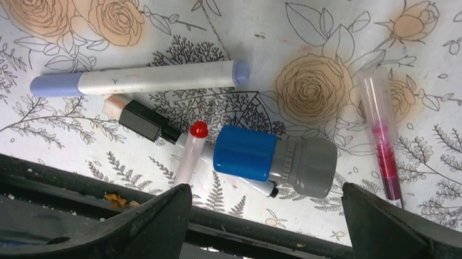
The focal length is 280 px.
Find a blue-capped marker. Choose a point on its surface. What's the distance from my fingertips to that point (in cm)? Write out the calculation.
Where the fingertips would meet: at (266, 190), depth: about 14.9 cm
Blue-capped marker: at (224, 74), depth: about 13.8 cm
Ahead = object depth - fingertip depth = 13.8 - 14.9 = -1.1 cm
Right of the fingertips: about -2.1 cm
Down from the fingertips: about -5.9 cm
Distance = sqrt(ahead^2 + right^2 + down^2) = sqrt((-1.1)^2 + (-2.1)^2 + (-5.9)^2) = 6.4 cm
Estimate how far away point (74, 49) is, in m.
0.149
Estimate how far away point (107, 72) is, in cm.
14.8
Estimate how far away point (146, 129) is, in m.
0.158
